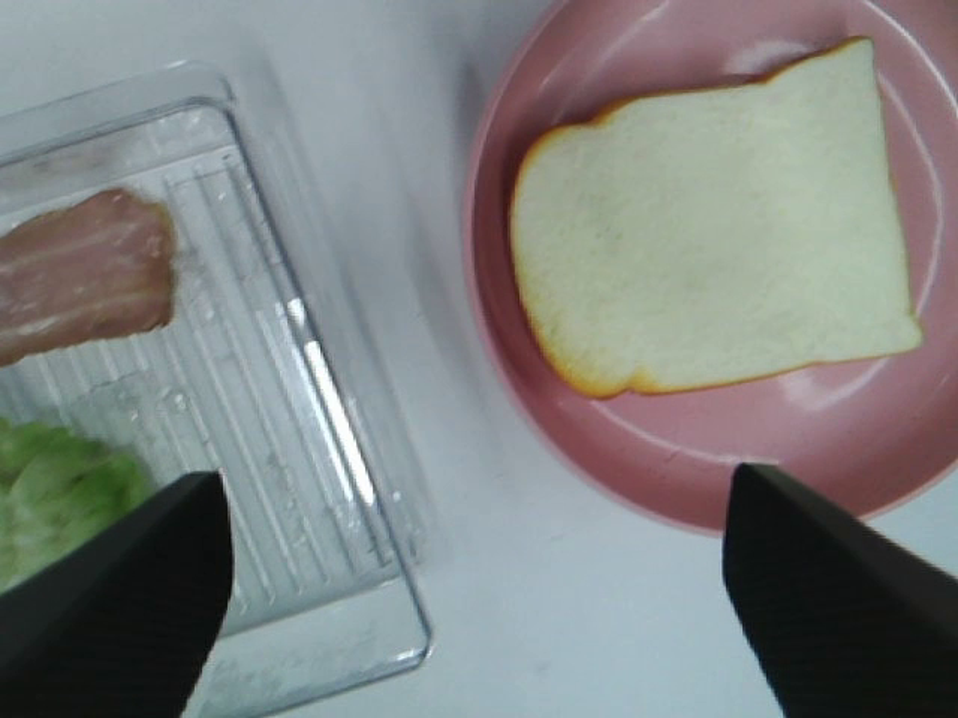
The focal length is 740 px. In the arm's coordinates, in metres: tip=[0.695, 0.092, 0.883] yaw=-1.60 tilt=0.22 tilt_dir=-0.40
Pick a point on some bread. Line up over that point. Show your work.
Bread: pixel (707, 238)
Where the gripper would land: (433, 347)
Error right in the picture ≈ 0.089 m
Error up in the picture ≈ 0.043 m
Picture right, in the arm's axes = (cos(yaw), sin(yaw)) = (cos(-1.60), sin(-1.60)) = (-0.029, -1.000)
Picture up, in the arm's axes = (-sin(yaw), cos(yaw)) = (1.000, -0.029)
Move = error right × picture right + error up × picture up = 0.089 × (-0.029, -1.000) + 0.043 × (1.000, -0.029) = (0.040, -0.090) m
New position = tip + move = (0.695, 0.092) + (0.040, -0.090) = (0.735, 0.002) m
Length of the move = √(0.040² + (-0.090)²) = 0.098 m
Lined up already (within 0.02 m)? 0.098 ≥ 0.02, so no
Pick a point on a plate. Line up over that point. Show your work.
Plate: pixel (862, 430)
Where the gripper would land: (433, 347)
Error right in the picture ≈ 0.160 m
Error up in the picture ≈ -0.028 m
Picture right, in the arm's axes = (cos(yaw), sin(yaw)) = (cos(-1.60), sin(-1.60)) = (-0.029, -1.000)
Picture up, in the arm's axes = (-sin(yaw), cos(yaw)) = (1.000, -0.029)
Move = error right × picture right + error up × picture up = 0.160 × (-0.029, -1.000) + (-0.028) × (1.000, -0.029) = (-0.033, -0.159) m
New position = tip + move = (0.695, 0.092) + (-0.033, -0.159) = (0.662, -0.067) m
Length of the move = √((-0.033)² + (-0.159)²) = 0.162 m
Lined up already (within 0.02 m)? 0.162 ≥ 0.02, so no
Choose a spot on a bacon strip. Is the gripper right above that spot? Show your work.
Bacon strip: pixel (84, 268)
Where the gripper would land: (433, 347)
Error right in the picture ≈ -0.119 m
Error up in the picture ≈ 0.028 m
Picture right, in the arm's axes = (cos(yaw), sin(yaw)) = (cos(-1.60), sin(-1.60)) = (-0.029, -1.000)
Picture up, in the arm's axes = (-sin(yaw), cos(yaw)) = (1.000, -0.029)
Move = error right × picture right + error up × picture up = -0.119 × (-0.029, -1.000) + 0.028 × (1.000, -0.029) = (0.031, 0.118) m
New position = tip + move = (0.695, 0.092) + (0.031, 0.118) = (0.726, 0.210) m
Length of the move = √(0.031² + 0.118²) = 0.122 m
Lined up (within 0.02 m)? 0.122 ≥ 0.02, so no
